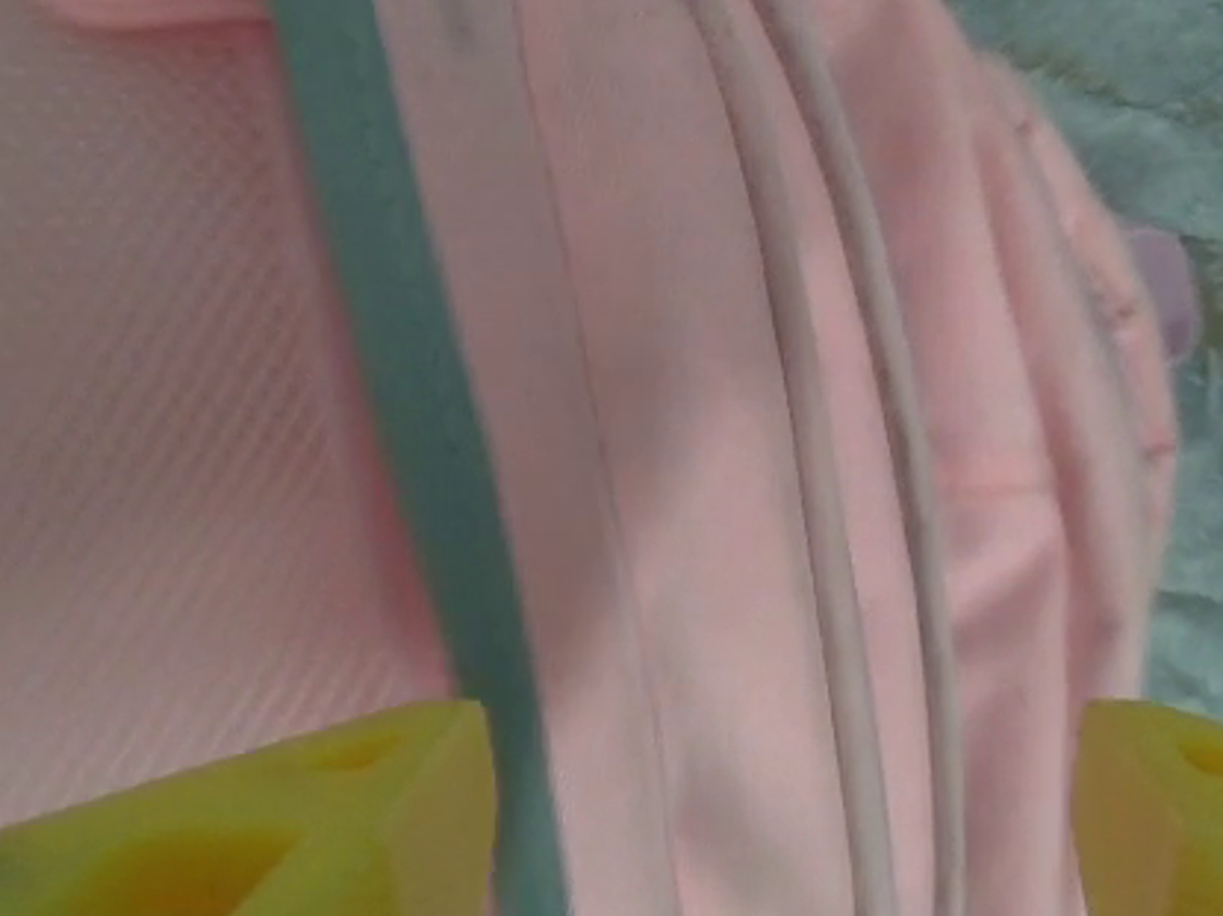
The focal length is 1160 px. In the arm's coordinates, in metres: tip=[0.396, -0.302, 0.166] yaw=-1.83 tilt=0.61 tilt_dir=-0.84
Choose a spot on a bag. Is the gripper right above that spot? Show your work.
Bag: pixel (231, 257)
Spot straight below the gripper: (521, 545)
Error right in the picture ≈ -0.045 m
Error up in the picture ≈ 0.043 m
Picture right, in the arm's axes = (cos(yaw), sin(yaw)) = (cos(-1.83), sin(-1.83)) = (-0.256, -0.967)
Picture up, in the arm's axes = (-sin(yaw), cos(yaw)) = (0.967, -0.256)
Move = error right * picture right + error up * picture up = -0.045 * (-0.256, -0.967) + 0.043 * (0.967, -0.256) = (0.053, 0.033) m
Goal = tip + move = (0.396, -0.302) + (0.053, 0.033) = (0.449, -0.269) m
Distance to move = sqrt(0.053^2 + 0.033^2) = 0.062 m
Lined up (within 0.02 m)? 0.062 >= 0.02, so no
